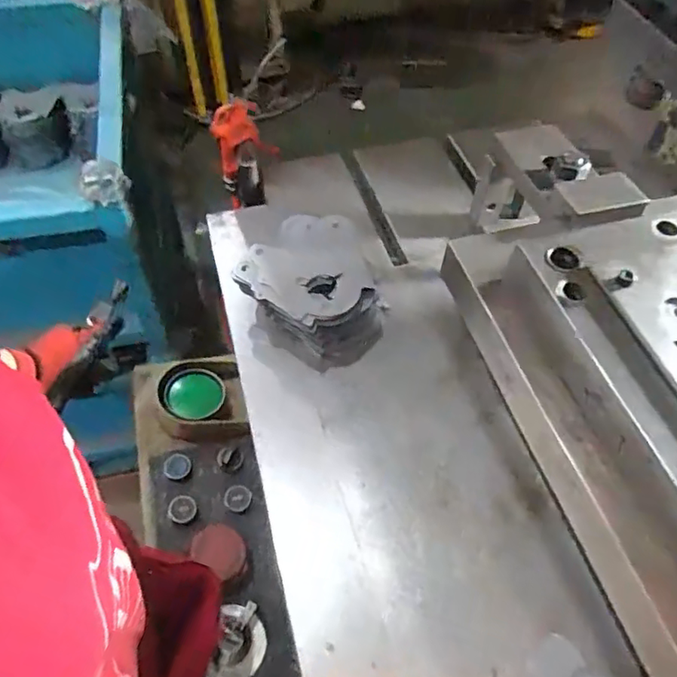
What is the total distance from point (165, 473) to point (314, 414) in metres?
0.180

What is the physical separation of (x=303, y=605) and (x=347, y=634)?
4.5 cm

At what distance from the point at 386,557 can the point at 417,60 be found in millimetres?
2338

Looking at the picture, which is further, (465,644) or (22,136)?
(22,136)

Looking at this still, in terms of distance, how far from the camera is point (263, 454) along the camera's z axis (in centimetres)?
59.0

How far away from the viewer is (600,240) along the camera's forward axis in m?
0.501

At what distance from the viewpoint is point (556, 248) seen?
494 mm

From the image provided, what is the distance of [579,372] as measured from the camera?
0.450 m

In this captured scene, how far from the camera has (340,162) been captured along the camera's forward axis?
2.796 feet

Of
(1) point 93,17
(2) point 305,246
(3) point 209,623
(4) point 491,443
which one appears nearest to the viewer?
(3) point 209,623

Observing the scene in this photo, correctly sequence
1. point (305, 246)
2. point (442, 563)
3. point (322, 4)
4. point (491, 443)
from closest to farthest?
point (442, 563), point (491, 443), point (305, 246), point (322, 4)

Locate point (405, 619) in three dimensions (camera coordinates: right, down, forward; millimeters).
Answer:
(59, 247, 502)

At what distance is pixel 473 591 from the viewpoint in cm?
51.7

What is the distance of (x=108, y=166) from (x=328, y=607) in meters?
0.638

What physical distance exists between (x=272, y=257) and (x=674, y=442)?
1.400ft

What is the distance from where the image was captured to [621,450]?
1.378 feet

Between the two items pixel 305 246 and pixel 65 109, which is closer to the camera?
pixel 305 246

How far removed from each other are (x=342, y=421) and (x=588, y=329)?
270mm

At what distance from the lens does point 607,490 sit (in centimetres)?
43.1

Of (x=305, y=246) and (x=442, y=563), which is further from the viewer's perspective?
(x=305, y=246)

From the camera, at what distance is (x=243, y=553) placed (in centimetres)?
60.1

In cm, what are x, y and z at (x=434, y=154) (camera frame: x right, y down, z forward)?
(14.8, -28.4, 87.9)

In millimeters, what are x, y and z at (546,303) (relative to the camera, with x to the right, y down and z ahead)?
(171, -29, 469)
